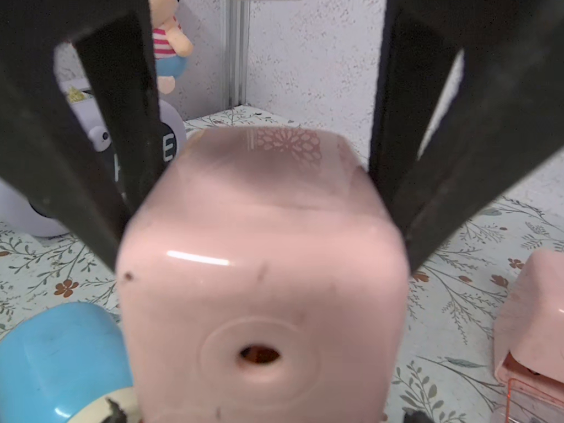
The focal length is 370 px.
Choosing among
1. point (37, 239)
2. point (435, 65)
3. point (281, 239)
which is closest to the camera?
point (281, 239)

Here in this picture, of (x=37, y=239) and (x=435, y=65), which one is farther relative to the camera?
(x=37, y=239)

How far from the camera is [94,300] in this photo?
0.923 feet

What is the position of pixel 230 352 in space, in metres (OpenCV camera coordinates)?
(-0.009, 0.023, 0.064)

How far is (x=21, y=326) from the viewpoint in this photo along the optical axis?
153 mm

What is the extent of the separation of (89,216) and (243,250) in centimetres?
2.6

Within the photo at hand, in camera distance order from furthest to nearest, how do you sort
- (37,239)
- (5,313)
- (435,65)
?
(37,239) > (5,313) > (435,65)

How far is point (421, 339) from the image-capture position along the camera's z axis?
286 millimetres

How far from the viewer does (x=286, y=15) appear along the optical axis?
0.657 meters

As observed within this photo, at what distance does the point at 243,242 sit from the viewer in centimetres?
6.0

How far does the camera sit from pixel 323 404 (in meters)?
0.071

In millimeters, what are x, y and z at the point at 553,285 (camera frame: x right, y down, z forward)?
(163, 42, 228)

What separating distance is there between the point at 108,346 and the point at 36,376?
0.027 metres

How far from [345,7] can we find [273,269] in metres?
0.621

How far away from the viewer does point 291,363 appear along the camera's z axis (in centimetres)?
6.5

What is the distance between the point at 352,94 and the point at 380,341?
609 millimetres

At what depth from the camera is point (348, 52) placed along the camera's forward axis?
612mm

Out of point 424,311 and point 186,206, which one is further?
point 424,311

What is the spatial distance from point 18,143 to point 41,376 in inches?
4.97

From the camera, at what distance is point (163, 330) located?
62 millimetres

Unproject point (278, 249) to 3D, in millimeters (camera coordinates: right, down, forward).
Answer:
(-1, 6, 59)

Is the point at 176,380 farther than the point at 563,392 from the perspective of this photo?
No

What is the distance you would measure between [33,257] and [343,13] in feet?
1.745
